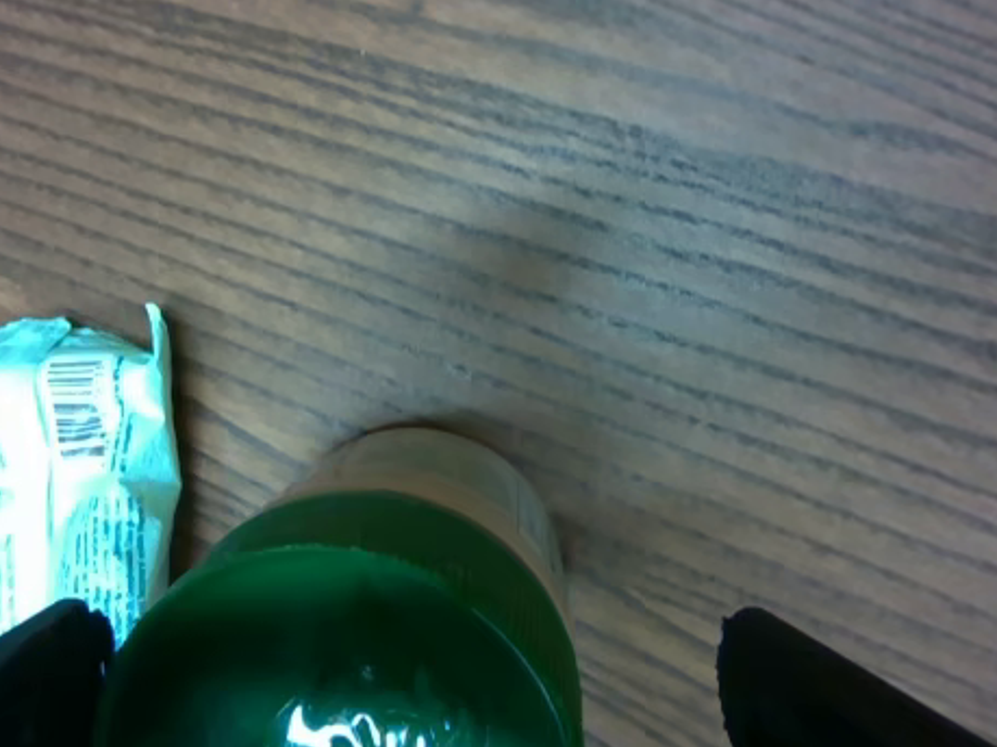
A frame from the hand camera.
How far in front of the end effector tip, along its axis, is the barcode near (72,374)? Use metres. 0.072 metres ahead.
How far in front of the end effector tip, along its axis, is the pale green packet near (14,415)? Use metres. 0.070 metres ahead.
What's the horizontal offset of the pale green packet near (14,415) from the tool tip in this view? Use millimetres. It's 95 millimetres left.
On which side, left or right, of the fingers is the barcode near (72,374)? Left for the barcode near (72,374).
